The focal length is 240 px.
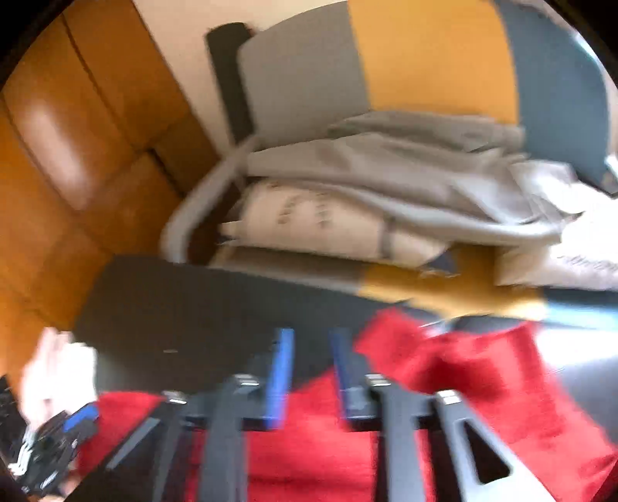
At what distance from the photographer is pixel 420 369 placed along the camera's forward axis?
14.7 cm

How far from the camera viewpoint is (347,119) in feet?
1.653

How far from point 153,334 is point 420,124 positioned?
614mm

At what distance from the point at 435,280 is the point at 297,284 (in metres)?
0.274

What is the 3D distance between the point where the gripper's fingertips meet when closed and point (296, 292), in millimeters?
122

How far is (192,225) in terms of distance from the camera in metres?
0.524

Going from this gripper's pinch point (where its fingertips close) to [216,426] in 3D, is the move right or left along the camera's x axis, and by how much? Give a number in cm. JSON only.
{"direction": "left", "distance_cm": 2.8}

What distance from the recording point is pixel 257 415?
0.065 meters

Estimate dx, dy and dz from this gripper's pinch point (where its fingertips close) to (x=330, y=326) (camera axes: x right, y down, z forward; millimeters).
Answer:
(19, 17, 86)

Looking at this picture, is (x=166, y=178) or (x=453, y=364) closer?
(x=453, y=364)

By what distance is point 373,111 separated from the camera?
0.460 metres

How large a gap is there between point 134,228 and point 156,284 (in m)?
0.637

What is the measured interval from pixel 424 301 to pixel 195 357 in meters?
0.360

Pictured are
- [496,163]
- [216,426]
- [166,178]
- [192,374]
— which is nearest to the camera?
[216,426]

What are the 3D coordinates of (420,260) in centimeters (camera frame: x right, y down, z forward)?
(19.5, -1.5, 38.2)

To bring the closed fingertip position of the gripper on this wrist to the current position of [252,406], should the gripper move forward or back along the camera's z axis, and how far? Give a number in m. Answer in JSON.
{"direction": "back", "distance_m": 0.060}

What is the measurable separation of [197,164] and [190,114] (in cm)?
27.7

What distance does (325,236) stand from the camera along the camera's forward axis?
0.444m

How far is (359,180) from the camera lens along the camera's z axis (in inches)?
16.50

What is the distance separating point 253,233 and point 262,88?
0.468m

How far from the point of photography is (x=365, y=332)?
0.196m

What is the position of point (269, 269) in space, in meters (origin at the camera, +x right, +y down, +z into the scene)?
(-0.087, 0.002, 0.532)

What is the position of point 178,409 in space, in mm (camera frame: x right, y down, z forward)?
(-44, 48, 62)

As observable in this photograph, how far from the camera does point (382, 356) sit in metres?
0.164

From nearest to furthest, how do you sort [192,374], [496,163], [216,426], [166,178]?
1. [216,426]
2. [192,374]
3. [496,163]
4. [166,178]

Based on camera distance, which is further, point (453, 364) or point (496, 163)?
point (496, 163)

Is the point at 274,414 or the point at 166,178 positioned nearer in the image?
the point at 274,414
